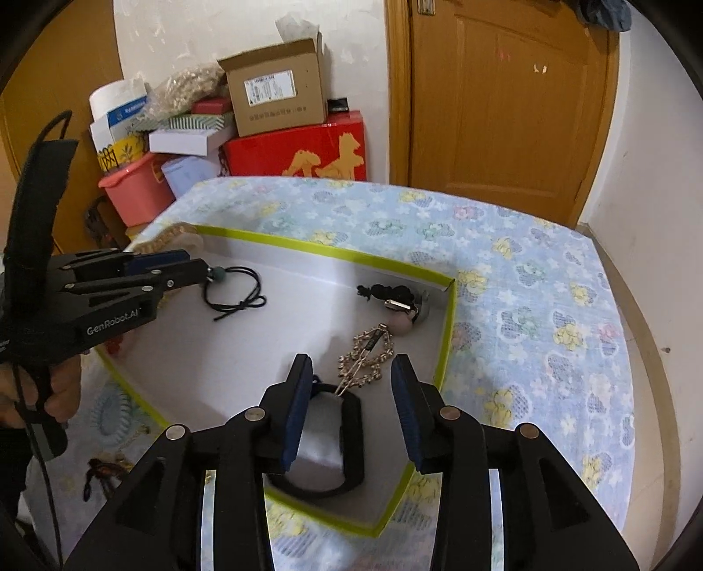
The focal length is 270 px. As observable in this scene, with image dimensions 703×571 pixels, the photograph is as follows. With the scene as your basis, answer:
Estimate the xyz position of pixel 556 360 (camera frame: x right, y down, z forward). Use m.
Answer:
(0.149, 0.047, 0.149)

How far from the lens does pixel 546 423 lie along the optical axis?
123 millimetres

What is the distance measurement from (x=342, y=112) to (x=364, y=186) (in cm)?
58.0

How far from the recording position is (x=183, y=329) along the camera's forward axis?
0.190 meters

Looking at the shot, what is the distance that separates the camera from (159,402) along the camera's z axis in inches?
5.81

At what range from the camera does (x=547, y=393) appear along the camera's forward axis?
13.6cm

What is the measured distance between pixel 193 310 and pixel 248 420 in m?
0.167

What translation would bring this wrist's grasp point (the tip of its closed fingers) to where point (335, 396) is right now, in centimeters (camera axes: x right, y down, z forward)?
(-1.0, 2.3, 2.2)

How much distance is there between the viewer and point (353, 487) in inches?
4.23

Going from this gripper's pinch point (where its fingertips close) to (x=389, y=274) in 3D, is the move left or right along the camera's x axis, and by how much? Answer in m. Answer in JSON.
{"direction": "right", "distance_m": 0.025}

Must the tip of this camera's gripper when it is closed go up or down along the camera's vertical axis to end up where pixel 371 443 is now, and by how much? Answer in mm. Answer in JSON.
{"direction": "down", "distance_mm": 45}

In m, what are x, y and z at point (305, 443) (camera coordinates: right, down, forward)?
(-0.025, 0.083, 0.134)

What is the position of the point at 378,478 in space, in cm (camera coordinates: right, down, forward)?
(1.5, 9.7, 11.9)

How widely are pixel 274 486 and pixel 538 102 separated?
43.37 inches

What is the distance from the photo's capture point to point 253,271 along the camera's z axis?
21.8cm

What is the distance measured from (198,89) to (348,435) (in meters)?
0.777

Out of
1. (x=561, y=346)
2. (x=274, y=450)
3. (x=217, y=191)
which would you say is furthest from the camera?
(x=217, y=191)

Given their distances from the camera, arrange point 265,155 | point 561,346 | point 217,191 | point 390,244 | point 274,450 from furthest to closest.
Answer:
point 265,155 → point 217,191 → point 390,244 → point 561,346 → point 274,450

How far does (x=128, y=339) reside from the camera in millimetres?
184

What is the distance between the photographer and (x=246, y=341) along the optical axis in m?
0.180

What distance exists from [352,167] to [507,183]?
60.0 cm

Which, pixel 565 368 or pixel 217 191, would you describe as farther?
pixel 217 191

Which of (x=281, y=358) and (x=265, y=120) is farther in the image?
(x=265, y=120)

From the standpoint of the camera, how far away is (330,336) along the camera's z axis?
0.178 metres

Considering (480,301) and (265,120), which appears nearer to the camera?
(480,301)

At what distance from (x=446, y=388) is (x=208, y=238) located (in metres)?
0.240

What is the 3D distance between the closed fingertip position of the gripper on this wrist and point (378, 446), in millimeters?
49
